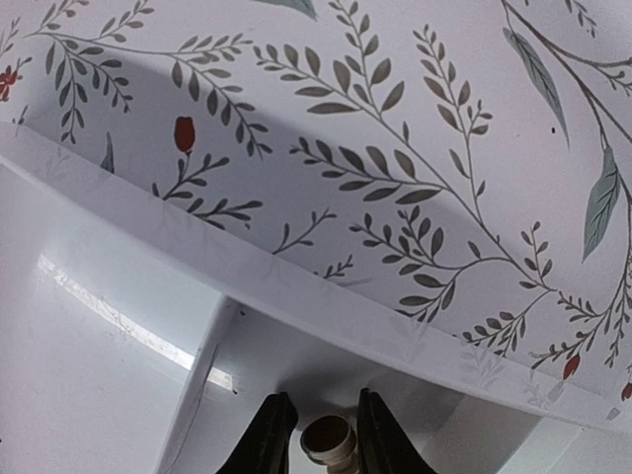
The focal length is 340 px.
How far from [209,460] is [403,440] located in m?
0.07

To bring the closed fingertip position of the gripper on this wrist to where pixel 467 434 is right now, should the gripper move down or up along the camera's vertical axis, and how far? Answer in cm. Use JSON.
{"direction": "down", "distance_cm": 1.8}

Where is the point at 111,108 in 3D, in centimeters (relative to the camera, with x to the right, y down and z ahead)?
(-6.0, -3.7, 8.1)

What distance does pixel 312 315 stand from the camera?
0.09 m

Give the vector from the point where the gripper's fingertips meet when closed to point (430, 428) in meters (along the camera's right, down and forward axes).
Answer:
(0.036, 0.012, 0.002)

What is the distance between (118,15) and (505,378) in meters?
0.17

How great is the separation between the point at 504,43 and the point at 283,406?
12.4cm

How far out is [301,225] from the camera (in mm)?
86

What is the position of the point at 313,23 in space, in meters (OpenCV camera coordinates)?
(-0.001, -0.057, 0.079)

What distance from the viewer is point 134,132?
0.08m

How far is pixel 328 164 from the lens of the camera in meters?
0.09

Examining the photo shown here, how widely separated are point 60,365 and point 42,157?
0.243ft

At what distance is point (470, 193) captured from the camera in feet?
0.28

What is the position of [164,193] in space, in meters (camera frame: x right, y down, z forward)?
(-0.041, -0.011, 0.084)

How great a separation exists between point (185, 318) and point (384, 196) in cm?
6.5

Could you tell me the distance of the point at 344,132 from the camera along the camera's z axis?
0.08 metres

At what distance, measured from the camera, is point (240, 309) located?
8.9 cm

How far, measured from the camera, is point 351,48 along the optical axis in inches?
3.15

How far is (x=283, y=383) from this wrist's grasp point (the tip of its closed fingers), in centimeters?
1.4

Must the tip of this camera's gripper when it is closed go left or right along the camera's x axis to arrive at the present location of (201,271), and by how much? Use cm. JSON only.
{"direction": "left", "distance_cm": 3.2}

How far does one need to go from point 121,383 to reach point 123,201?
0.06m

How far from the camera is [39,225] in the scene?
84 mm
